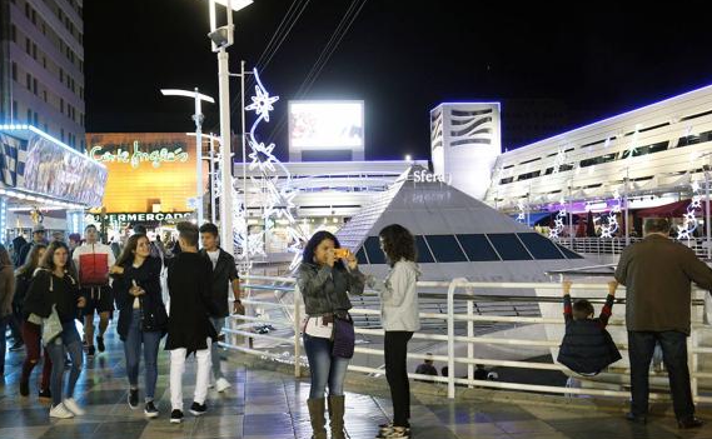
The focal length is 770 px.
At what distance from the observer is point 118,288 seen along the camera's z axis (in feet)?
25.3

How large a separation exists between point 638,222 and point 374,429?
1583 inches

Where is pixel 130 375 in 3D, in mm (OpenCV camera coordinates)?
(-2328, 1617, 7990)

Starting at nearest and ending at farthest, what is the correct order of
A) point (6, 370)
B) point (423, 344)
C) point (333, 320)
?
point (333, 320)
point (6, 370)
point (423, 344)

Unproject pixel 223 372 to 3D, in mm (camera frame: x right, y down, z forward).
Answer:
(-1726, 1987, 10049)

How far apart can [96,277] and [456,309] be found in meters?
11.3

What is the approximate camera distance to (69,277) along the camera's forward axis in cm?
798

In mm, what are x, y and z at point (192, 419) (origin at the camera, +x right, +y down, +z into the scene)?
(-1577, 1926, 7434)

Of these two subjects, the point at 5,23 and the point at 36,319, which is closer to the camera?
the point at 36,319

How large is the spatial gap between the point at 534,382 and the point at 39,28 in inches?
2147

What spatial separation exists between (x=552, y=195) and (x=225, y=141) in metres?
59.4

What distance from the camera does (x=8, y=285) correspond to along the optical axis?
10.1 meters

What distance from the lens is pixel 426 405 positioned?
7.74 meters

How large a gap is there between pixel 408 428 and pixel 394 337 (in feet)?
2.65

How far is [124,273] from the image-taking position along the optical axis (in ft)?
25.3

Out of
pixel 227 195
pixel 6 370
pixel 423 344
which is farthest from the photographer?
pixel 423 344

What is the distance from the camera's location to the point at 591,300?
7777 millimetres

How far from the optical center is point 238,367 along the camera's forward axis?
10.4 metres

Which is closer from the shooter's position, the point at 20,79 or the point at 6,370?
the point at 6,370

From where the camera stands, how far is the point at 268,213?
36698 mm

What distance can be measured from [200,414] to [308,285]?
2.47m

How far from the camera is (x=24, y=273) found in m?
9.99

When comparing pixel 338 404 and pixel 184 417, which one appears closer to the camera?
pixel 338 404
